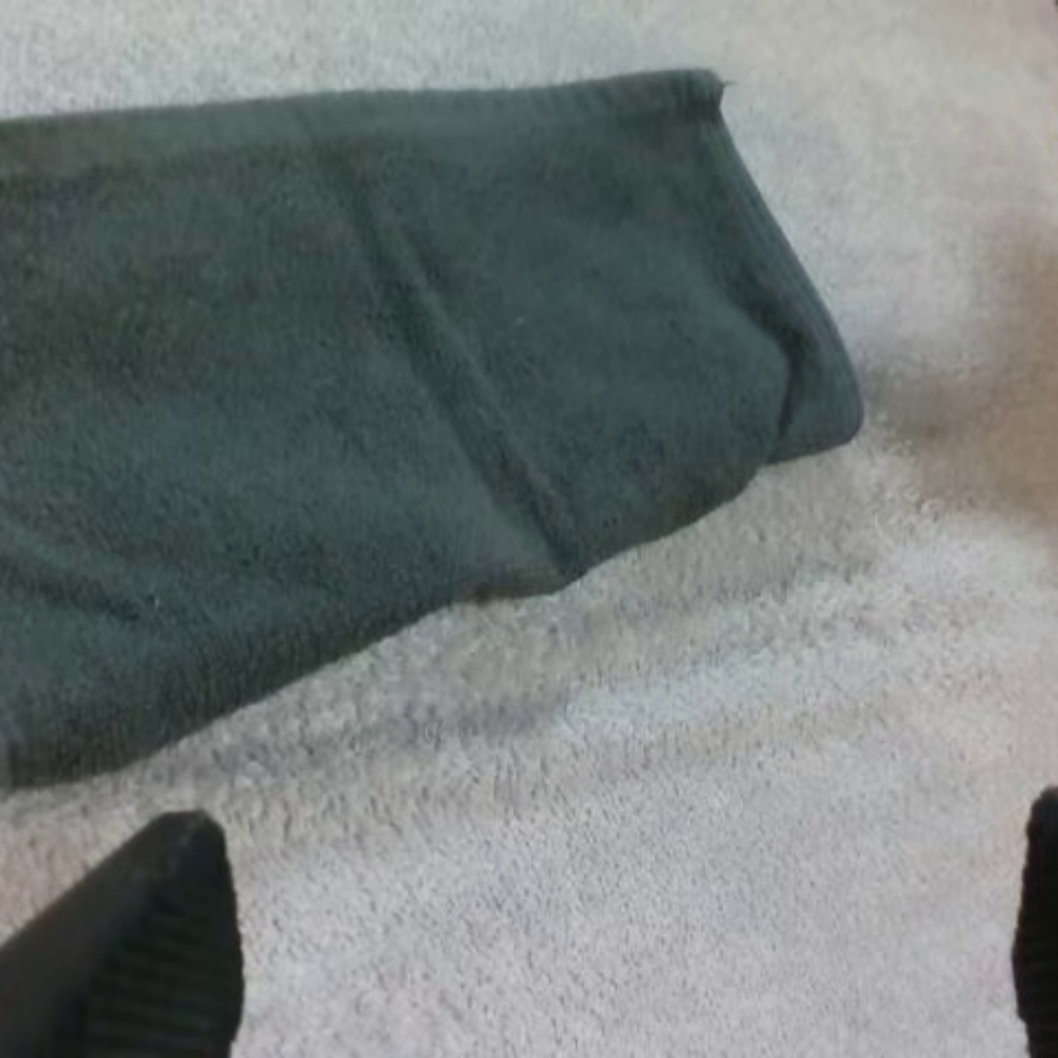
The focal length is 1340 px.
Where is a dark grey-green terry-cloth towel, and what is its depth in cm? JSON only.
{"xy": [232, 386], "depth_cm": 32.4}
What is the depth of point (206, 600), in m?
0.302
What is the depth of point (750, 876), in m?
0.376
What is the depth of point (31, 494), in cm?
28.7
